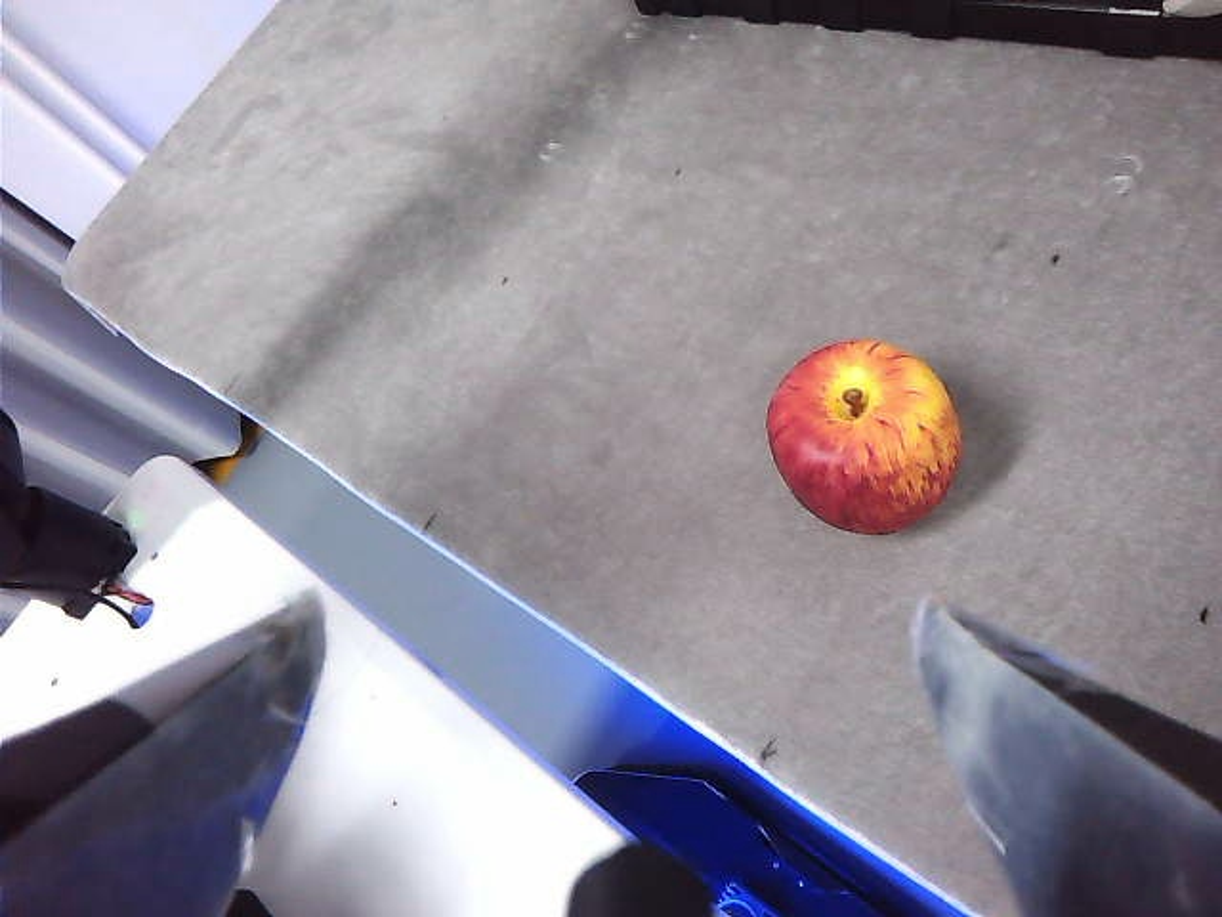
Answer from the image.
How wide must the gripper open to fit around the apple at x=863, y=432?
6.6 centimeters
